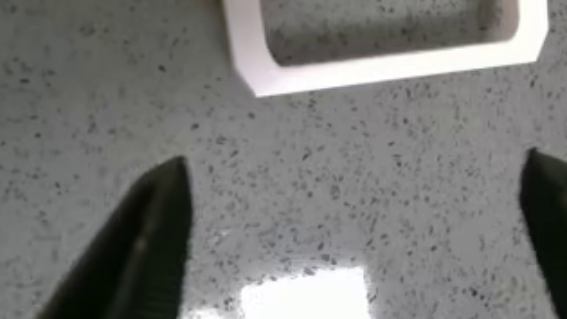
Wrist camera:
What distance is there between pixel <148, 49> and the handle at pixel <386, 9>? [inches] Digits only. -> 4.7
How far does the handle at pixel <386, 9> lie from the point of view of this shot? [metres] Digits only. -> 0.298
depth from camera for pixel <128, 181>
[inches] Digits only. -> 11.3
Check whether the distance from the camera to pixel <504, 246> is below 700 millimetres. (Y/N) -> Y.
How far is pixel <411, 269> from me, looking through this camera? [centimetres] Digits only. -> 31.1
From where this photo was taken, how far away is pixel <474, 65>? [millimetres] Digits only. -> 263
